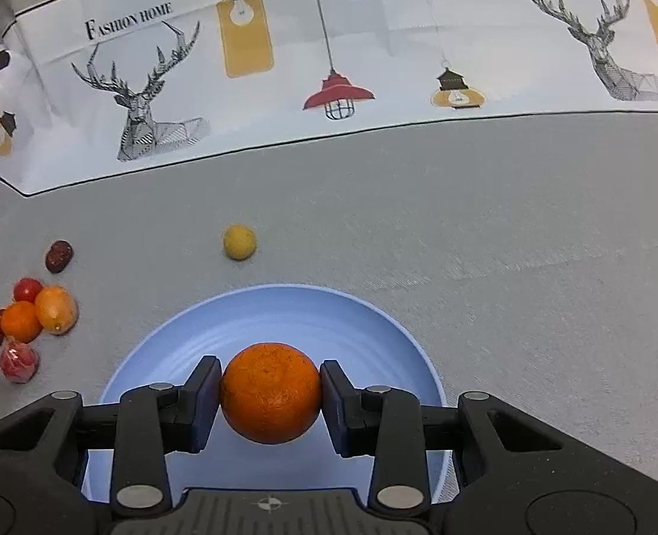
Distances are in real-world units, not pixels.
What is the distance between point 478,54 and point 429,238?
302 millimetres

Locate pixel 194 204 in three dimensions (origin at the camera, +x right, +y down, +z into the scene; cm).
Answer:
(-12.9, -6.1, 40.9)

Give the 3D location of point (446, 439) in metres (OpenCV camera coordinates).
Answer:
(0.027, 0.038, 0.092)

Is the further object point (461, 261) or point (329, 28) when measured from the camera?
point (329, 28)

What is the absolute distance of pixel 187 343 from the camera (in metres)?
0.277

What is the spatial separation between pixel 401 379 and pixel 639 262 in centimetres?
21.7

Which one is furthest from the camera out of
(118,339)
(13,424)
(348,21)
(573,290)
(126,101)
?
(126,101)

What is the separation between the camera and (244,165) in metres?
0.442

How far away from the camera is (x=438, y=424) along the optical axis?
0.092 metres

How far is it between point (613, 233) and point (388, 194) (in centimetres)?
19.9

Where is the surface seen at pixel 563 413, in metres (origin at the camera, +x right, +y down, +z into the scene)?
(0.140, 0.084, 0.224)

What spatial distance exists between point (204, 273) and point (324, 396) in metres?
0.241

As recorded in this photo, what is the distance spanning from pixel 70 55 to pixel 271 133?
1.103 feet

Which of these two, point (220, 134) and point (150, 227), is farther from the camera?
point (220, 134)

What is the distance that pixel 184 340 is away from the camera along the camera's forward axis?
0.905ft

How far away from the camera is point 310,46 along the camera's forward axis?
0.495 m

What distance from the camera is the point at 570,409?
0.734ft

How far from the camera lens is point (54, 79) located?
0.511 meters

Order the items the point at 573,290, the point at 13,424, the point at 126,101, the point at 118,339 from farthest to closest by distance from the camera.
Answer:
the point at 126,101 > the point at 118,339 > the point at 573,290 > the point at 13,424

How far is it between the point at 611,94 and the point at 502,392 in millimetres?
440

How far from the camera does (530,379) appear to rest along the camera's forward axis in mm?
243

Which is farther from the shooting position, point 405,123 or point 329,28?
point 329,28

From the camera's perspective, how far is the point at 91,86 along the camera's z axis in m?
0.523
